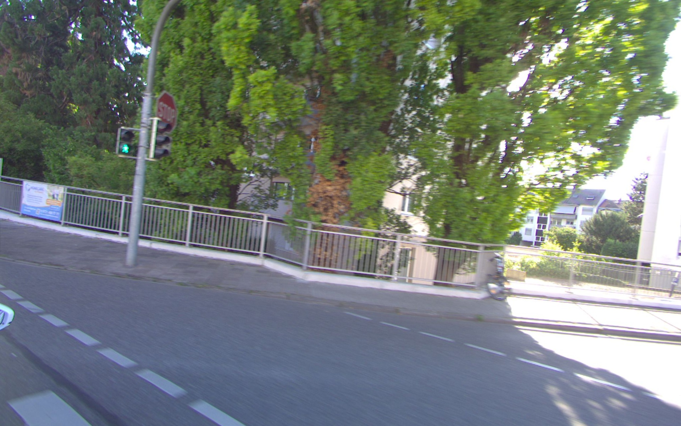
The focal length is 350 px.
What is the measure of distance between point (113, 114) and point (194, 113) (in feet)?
65.3

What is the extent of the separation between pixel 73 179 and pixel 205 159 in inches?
239

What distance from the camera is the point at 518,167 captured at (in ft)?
35.3

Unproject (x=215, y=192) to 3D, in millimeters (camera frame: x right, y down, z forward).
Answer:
(-3683, -851, 10194)

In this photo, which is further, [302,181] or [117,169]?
[117,169]

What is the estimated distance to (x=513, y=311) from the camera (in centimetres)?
800

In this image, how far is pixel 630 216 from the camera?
5035 cm

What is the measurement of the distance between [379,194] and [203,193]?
475 cm

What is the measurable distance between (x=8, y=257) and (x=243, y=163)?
5.10 metres

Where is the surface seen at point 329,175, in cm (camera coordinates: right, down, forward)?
(-30, -110, 848)

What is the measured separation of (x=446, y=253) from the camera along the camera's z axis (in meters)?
8.76

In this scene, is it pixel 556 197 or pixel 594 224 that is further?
pixel 594 224

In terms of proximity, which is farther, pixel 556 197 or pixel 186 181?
pixel 556 197

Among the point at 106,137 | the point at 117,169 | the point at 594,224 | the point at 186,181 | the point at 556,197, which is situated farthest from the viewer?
the point at 594,224

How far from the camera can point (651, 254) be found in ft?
115

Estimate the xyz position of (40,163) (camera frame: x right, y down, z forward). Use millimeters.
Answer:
(-15711, -2935, 18231)

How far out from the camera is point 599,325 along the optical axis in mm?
7814

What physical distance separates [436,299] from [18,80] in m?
27.2

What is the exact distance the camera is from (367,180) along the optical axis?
337 inches

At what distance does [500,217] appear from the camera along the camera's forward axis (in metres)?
9.12

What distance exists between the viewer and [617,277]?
10.7 meters

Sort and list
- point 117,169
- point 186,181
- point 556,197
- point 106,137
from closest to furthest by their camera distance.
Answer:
point 186,181
point 556,197
point 117,169
point 106,137

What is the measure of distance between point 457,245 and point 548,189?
3478mm
